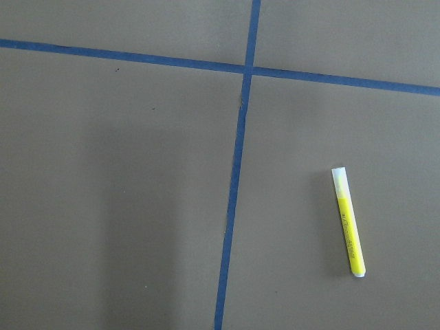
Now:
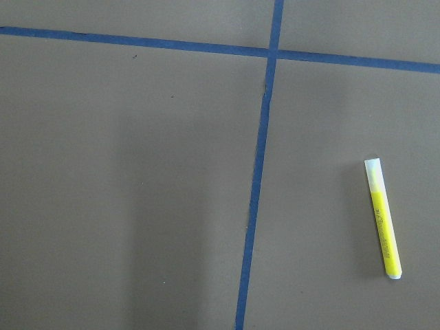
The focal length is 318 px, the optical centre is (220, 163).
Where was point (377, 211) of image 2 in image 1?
[343, 215]
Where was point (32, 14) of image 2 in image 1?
[14, 26]
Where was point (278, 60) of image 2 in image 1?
[253, 76]
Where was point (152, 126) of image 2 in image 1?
[134, 136]
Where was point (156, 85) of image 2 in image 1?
[138, 97]
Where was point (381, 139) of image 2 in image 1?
[346, 149]
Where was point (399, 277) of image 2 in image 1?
[363, 275]
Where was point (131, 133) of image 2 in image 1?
[113, 143]
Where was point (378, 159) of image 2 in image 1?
[344, 168]
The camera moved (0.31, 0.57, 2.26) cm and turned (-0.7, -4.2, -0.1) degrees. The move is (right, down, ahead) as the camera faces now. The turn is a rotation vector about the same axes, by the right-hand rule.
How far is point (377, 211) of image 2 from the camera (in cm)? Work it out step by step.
In image 1: (343, 215)
Lens distortion: small
Without the rotation = (343, 215) rotated by (0.7, 4.2, 0.1) degrees = (370, 213)
Shift in x = 370 - 377 = -7 px, too small to triangulate
Estimated depth ~ 35.0 cm
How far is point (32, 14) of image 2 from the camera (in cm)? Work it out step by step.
In image 1: (14, 26)
Lens distortion: small
Without the rotation = (14, 26) rotated by (0.7, 4.2, 0.1) degrees = (45, 27)
Shift in x = 45 - 32 = 13 px
Pixels from centre = 45 - 220 = -175 px
Depth = (focal length * move right - pixels from centre * move ahead) / shift = (318 * 0.31 - (-175) * 2.26) / 13 = (98.58 - (-395.5)) / 13 = 494.08 / 13 = 38.0 cm
